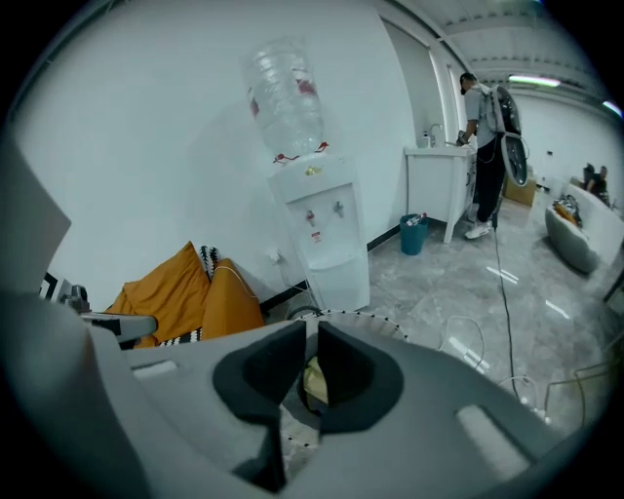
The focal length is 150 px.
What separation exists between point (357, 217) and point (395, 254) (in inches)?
33.05

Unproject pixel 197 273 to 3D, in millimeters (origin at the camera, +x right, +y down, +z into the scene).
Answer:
(-495, 100, 541)

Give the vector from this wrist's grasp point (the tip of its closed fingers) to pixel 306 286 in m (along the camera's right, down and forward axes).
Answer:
(-0.034, 0.226, 1.021)

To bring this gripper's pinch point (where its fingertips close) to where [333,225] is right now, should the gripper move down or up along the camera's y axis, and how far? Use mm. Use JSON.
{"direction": "up", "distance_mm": 146}

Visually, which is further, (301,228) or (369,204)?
(369,204)

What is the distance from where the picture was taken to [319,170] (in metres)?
0.427

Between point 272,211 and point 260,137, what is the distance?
39.2cm

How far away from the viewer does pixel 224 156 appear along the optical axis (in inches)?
22.54

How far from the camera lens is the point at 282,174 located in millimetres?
418

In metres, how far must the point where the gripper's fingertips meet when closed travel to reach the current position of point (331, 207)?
0.452

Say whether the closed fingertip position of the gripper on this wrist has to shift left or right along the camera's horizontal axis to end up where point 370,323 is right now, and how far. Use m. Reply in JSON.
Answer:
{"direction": "right", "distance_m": 0.187}

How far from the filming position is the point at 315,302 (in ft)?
3.363

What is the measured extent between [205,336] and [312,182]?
58.2 cm

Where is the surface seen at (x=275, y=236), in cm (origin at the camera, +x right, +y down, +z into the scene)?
(-21.5, -8.2, 85.3)

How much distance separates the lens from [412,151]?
0.967m

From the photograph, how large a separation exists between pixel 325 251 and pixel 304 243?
0.327 ft

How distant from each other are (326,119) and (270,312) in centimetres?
134.0

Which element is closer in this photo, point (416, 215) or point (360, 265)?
point (360, 265)

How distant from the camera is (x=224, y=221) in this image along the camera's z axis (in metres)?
0.697

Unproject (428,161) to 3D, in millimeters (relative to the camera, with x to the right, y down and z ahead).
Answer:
(952, -728, 907)

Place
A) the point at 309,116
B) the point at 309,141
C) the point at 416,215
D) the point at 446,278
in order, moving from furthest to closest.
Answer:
the point at 416,215 → the point at 446,278 → the point at 309,141 → the point at 309,116

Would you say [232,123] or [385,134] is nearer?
[232,123]

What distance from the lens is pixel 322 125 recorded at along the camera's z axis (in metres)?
0.423

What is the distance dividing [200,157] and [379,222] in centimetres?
132.6

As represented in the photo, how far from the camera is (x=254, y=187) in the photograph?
27.46 inches

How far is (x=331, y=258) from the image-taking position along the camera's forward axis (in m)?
0.614

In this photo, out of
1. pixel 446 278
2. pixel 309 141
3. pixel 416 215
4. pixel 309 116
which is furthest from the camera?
pixel 416 215
